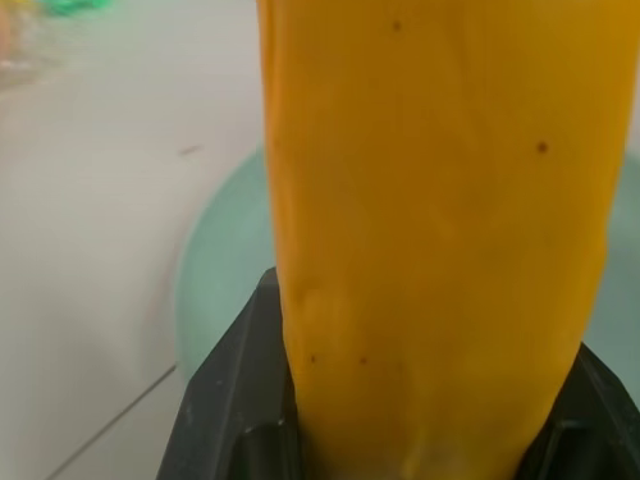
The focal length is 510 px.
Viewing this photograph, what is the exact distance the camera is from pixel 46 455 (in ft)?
0.562

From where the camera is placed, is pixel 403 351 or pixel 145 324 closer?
pixel 403 351

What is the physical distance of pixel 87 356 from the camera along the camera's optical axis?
19.2cm

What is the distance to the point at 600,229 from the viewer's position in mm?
56

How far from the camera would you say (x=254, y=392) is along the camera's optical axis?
5.9 cm

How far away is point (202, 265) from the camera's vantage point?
0.210 m

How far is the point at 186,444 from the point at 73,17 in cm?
43.0

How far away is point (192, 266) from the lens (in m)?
0.209

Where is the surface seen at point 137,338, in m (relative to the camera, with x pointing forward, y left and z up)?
(0.194, 0.069, -0.037)

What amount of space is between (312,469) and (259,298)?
24mm

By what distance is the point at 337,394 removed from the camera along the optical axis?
57 millimetres

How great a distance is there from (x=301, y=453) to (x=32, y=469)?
149 millimetres

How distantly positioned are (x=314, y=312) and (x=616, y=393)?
0.041 meters

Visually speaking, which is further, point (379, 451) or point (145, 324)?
point (145, 324)

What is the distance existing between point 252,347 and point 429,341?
0.024 m

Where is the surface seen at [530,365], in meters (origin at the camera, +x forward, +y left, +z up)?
(0.055, -0.023, -0.014)

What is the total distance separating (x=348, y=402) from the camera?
57mm

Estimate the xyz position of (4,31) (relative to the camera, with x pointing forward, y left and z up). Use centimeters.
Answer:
(32.7, 20.4, 13.5)

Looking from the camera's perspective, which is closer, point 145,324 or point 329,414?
point 329,414

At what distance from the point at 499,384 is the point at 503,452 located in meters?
0.011

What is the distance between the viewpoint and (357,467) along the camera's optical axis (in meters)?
0.061
